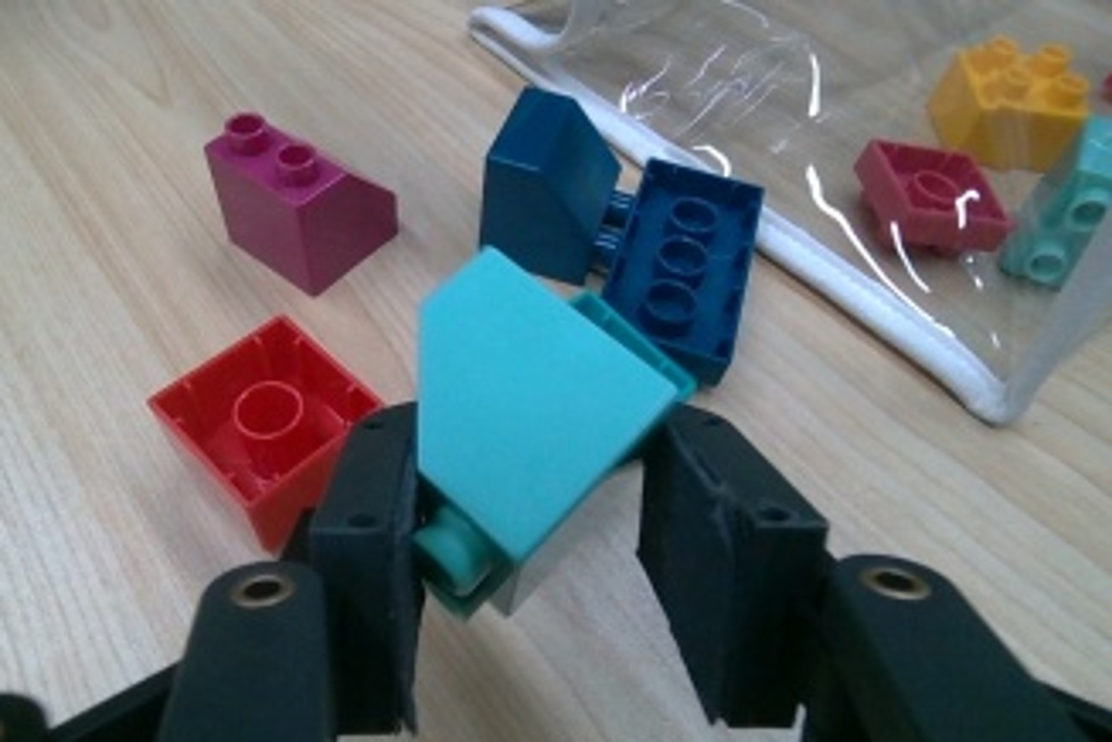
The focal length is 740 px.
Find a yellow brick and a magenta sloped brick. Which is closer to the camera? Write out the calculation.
Yellow brick: at (1008, 93), depth ≈ 21.4 cm
Magenta sloped brick: at (297, 199), depth ≈ 16.1 cm
Depths: 16.1 < 21.4
Answer: magenta sloped brick
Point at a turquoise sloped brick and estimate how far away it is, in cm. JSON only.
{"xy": [528, 410], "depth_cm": 8.4}
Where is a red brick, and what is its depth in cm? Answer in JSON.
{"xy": [263, 416], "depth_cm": 14.5}
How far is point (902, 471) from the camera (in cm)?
16.3
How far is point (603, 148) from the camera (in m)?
0.187
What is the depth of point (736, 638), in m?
0.073
